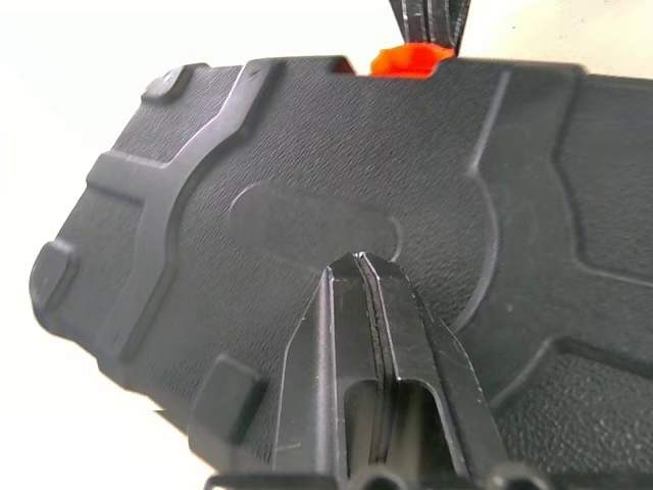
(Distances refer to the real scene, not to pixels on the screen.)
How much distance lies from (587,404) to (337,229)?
0.074 m

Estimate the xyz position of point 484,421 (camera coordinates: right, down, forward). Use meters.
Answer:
(0.022, 0.025, 0.057)

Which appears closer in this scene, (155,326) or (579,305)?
(579,305)

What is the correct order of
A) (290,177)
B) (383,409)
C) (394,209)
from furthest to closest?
1. (290,177)
2. (394,209)
3. (383,409)

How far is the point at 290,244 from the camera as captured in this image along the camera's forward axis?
12.5 cm

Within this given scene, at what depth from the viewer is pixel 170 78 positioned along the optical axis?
0.555 feet

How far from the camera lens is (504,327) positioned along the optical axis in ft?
0.302

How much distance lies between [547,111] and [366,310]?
80 millimetres

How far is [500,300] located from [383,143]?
5.8 centimetres

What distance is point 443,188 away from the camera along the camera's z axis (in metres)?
0.112

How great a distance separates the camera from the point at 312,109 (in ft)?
0.454

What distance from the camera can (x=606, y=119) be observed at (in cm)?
10.3

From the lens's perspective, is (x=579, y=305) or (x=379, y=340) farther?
(x=579, y=305)

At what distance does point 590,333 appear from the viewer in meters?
0.088

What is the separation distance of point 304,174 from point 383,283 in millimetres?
65

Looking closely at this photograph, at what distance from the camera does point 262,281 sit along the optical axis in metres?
0.119

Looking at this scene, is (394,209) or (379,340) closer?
(379,340)

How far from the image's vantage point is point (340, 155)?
0.424ft

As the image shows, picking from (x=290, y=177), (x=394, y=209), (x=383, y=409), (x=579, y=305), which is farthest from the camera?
(x=290, y=177)

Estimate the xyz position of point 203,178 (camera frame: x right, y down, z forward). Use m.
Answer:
(-0.041, -0.023, 0.134)

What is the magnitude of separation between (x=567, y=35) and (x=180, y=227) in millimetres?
185

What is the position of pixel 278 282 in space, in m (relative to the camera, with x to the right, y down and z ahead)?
(-0.014, 0.010, 0.119)
